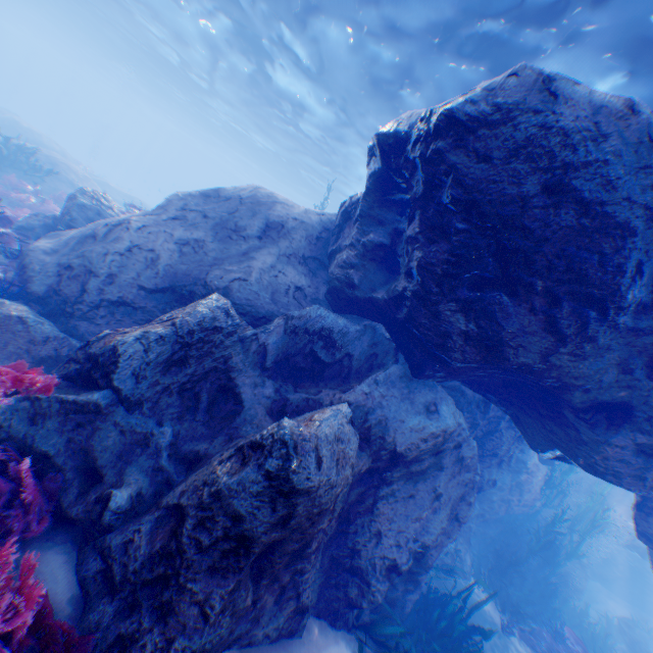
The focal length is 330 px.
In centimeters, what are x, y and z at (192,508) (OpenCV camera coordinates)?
(-123, 167, 300)

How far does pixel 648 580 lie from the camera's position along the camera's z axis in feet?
49.0

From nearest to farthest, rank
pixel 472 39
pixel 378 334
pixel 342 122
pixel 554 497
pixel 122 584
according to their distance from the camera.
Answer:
pixel 122 584
pixel 378 334
pixel 472 39
pixel 554 497
pixel 342 122

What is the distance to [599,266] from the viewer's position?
11.9 ft

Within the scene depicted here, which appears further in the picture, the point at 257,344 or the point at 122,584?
the point at 257,344

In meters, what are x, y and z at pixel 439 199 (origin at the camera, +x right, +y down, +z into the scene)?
(1.48, -1.66, 4.27)

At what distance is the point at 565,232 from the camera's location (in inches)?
142

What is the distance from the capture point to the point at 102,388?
3.77 metres

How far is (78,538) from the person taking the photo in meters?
3.29

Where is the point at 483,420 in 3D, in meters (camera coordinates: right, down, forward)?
(3.61, 2.17, 7.52)

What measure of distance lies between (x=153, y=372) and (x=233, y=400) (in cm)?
109

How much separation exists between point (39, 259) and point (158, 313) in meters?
2.81

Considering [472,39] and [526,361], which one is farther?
[472,39]

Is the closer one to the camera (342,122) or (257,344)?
(257,344)

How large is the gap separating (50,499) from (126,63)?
153 feet

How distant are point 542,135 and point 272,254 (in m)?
4.43

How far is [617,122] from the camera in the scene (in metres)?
3.37

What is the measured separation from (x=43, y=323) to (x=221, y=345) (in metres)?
3.19

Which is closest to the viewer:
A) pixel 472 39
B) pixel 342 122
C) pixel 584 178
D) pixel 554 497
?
pixel 584 178

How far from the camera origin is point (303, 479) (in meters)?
3.09

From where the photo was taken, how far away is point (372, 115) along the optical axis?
50.3 feet

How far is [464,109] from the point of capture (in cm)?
369

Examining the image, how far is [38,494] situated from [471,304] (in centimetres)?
516
